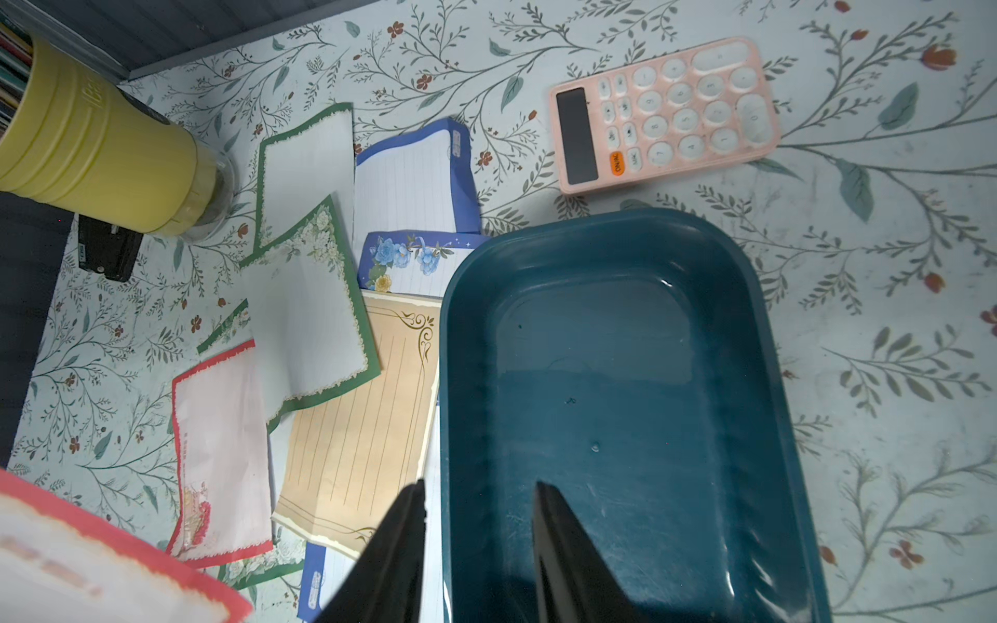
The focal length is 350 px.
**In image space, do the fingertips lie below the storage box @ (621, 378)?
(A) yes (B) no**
(A)

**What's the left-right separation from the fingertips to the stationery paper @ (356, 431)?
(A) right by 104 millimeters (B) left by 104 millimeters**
(B)

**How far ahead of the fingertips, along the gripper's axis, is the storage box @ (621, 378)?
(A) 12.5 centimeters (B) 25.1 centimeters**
(A)

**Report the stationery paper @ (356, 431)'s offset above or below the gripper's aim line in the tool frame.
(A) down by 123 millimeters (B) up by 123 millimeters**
(A)

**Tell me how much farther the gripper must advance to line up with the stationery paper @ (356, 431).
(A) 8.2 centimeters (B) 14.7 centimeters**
(B)

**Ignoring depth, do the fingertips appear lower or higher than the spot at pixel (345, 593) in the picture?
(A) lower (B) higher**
(B)

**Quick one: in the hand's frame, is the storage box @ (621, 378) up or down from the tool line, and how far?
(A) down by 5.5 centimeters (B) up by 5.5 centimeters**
(A)

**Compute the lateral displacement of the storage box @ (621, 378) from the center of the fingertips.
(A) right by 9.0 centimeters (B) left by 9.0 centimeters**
(A)

